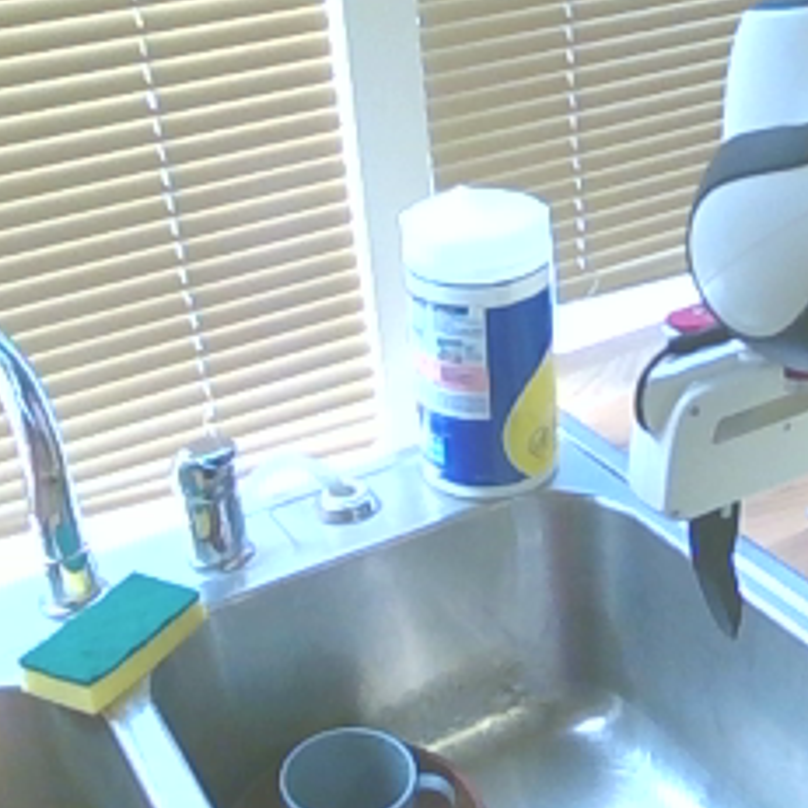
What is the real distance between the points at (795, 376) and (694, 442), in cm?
6.3
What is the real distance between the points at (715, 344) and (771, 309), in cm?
14.6
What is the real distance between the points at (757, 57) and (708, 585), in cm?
29.7
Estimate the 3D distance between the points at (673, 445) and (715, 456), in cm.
2.9
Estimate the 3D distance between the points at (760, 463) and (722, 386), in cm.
5.8
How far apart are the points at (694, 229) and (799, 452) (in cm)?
20.5
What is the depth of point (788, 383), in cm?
70.6
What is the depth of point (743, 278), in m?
0.550
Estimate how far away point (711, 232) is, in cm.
56.2
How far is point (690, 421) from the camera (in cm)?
68.3
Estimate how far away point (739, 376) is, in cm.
69.1
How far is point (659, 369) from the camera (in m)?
0.681
